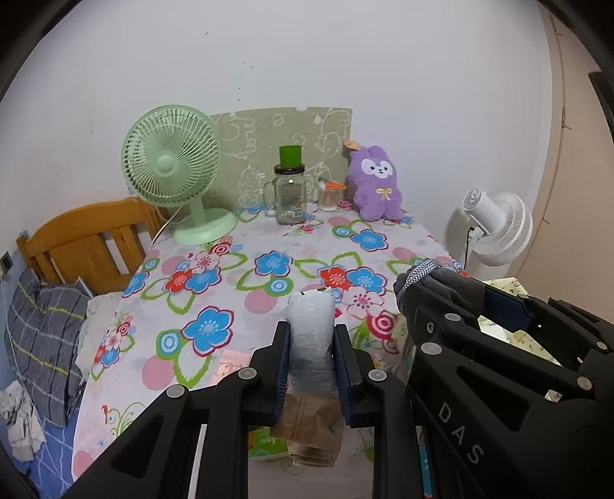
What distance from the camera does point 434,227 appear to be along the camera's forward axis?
0.819 meters

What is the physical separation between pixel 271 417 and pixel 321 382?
40mm

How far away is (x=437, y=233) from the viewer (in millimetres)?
843

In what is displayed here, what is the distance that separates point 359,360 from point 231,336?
26.8 cm

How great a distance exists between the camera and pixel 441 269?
132 mm

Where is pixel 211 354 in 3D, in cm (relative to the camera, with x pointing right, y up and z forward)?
(-13.4, -11.7, 28.8)

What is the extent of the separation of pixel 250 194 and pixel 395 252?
0.433 metres

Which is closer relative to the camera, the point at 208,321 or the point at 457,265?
the point at 208,321

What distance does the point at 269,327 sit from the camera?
1.077 feet

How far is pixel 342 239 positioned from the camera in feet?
1.696

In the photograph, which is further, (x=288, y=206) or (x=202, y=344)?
(x=288, y=206)

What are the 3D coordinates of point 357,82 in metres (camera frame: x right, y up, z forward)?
(0.129, 0.506, 0.487)

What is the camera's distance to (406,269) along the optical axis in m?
0.432

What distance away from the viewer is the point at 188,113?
0.314 metres

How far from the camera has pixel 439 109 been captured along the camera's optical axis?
0.543m

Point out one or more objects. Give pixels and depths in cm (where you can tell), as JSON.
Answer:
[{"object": "flowered tablecloth", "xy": [238, 276], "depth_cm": 41.8}, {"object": "green desk fan", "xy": [173, 169], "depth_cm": 35.7}, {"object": "pale grey-white soft roll", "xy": [310, 330], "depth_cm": 11.1}, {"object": "wooden headboard", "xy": [88, 238]}, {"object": "small toothpick jar", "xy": [330, 196], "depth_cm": 60.3}, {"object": "green cup", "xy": [290, 157], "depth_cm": 48.3}]

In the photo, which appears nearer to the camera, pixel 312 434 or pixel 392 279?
pixel 312 434

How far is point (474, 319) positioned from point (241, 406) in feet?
0.309
